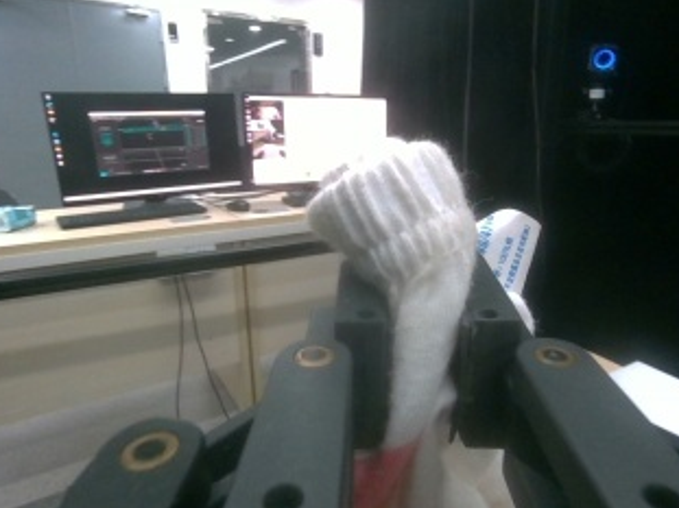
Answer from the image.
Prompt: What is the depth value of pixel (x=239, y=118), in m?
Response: About 1.768 m.

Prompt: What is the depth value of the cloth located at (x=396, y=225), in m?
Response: About 0.083 m.

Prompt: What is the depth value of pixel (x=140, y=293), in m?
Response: About 1.406 m.

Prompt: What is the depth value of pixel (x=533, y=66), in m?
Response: About 1.456 m.

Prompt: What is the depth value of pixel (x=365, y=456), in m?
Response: About 0.083 m.

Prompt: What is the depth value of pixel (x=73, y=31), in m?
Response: About 3.642 m.

